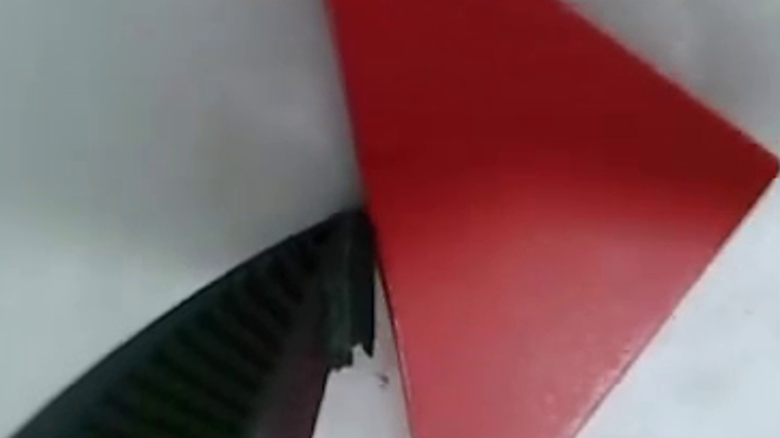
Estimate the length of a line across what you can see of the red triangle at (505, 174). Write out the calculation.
Real span ≈ 4.4 cm
Edges: (367, 202), (738, 128)
Span in the image = sqrt((738 - 367)^2 + (202 - 128)^2) = 378 px
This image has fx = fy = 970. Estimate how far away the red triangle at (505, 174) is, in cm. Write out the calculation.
Depth = focal length * real span / span in the image = 970 * 4.4 / 378 = 11.3 cm
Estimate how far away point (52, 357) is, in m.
0.120
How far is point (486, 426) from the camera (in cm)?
12.3
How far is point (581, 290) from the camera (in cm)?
11.8
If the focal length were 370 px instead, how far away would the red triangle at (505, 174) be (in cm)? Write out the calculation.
Depth = focal length * real span / span in the image = 370 * 4.4 / 378 = 4.3 cm
